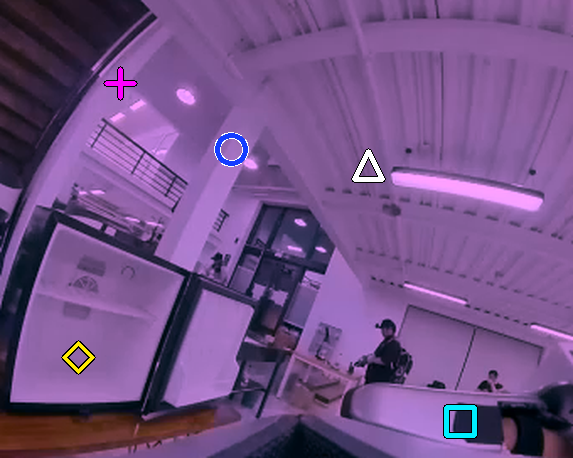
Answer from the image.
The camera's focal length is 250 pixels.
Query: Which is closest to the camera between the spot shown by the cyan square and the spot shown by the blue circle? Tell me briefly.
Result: It looks like the spot shown by the cyan square is nearer.
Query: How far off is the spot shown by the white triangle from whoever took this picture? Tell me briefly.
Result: Depth: 252cm.
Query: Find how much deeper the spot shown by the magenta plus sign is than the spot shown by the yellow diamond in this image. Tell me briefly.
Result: 85cm more distance.
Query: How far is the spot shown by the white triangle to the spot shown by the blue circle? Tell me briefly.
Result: That's roughly 135cm.
